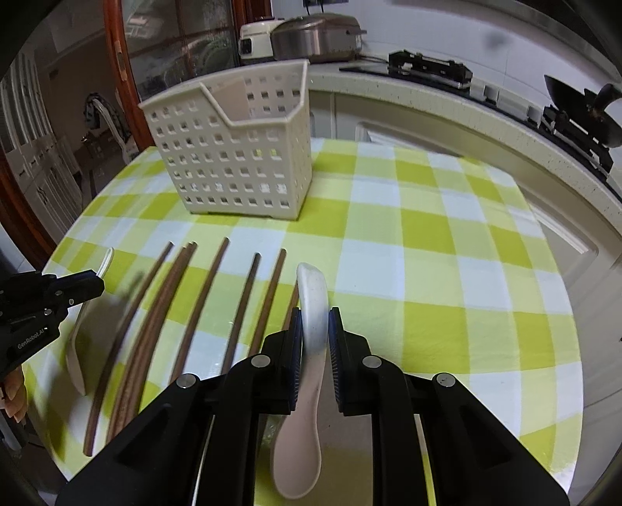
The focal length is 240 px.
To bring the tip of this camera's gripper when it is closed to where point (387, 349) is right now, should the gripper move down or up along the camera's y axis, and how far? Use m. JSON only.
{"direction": "down", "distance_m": 0.029}

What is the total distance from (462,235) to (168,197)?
384mm

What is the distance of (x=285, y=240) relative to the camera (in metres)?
0.227

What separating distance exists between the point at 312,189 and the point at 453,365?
0.234 meters

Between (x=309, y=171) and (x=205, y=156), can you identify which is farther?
(x=309, y=171)

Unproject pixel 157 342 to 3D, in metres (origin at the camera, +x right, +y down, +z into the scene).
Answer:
(-0.131, 0.071, 0.162)

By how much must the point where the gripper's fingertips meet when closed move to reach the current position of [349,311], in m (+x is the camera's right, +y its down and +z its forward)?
(0.026, 0.005, 0.048)

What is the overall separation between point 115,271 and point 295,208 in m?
0.230

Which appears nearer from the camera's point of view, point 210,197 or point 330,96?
point 210,197

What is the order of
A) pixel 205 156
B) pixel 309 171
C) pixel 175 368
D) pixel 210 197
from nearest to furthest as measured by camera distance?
pixel 175 368
pixel 205 156
pixel 210 197
pixel 309 171

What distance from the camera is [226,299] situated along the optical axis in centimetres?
18.9

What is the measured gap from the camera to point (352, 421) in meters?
0.127

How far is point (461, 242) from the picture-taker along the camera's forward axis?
0.707 ft

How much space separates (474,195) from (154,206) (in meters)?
0.450

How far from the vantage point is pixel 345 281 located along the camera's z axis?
19.5cm

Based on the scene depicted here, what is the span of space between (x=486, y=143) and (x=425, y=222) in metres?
0.253

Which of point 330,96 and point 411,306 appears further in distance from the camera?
point 330,96

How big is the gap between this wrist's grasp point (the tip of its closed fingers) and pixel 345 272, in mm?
80

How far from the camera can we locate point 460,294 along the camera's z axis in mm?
179

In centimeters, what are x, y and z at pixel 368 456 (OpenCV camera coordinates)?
(3.5, 12.5, 10.9)

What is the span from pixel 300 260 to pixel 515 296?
0.215 metres

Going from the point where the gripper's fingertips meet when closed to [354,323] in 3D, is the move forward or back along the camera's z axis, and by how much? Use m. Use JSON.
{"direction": "forward", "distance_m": 0.042}

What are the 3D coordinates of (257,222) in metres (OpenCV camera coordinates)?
(-0.058, -0.037, 0.246)

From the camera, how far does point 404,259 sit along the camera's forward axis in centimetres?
20.6

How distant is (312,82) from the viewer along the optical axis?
43.4 cm

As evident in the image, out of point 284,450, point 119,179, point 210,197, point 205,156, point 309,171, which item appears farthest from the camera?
point 119,179

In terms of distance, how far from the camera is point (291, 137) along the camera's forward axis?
0.173 metres
